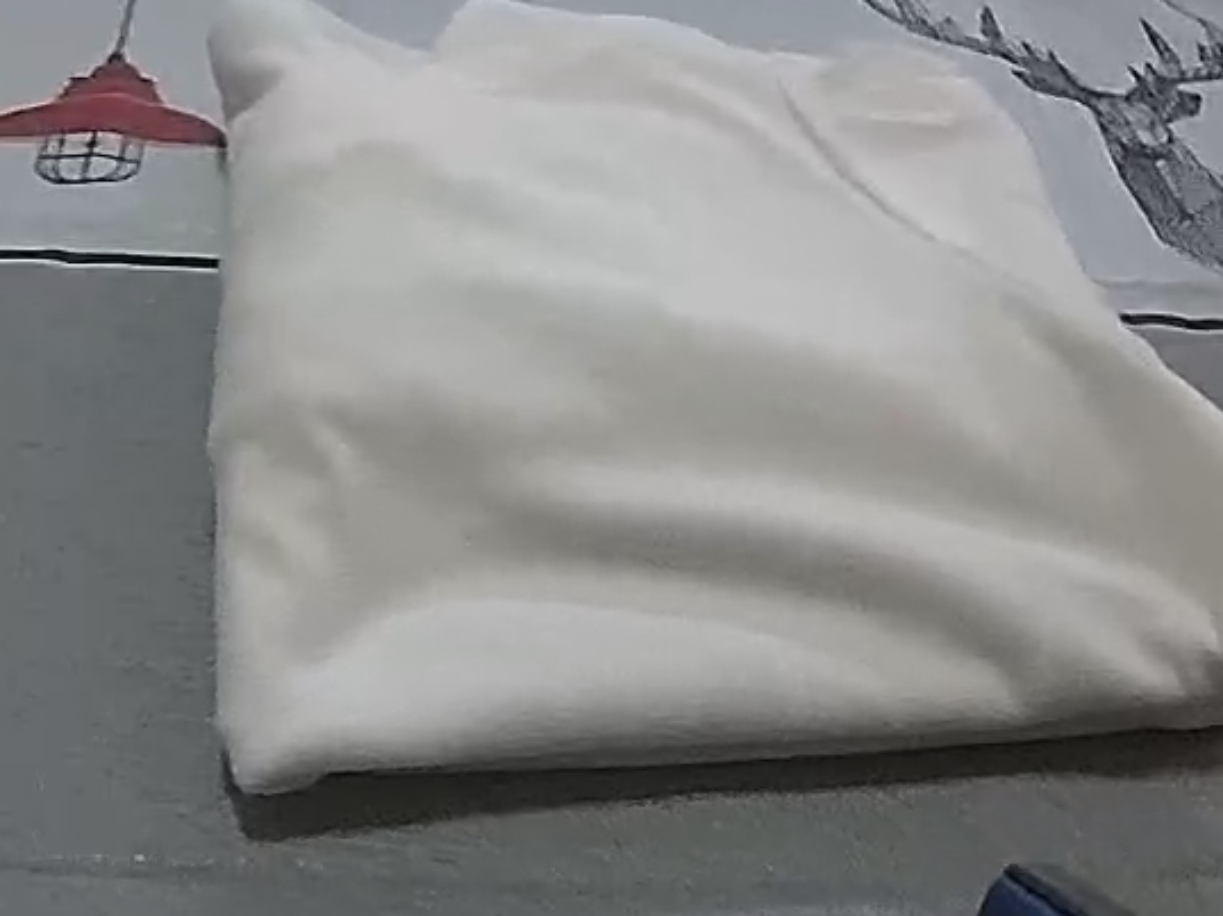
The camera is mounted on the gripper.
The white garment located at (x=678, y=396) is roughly 22.5 cm across.
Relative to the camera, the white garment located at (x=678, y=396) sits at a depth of 37.9 cm.
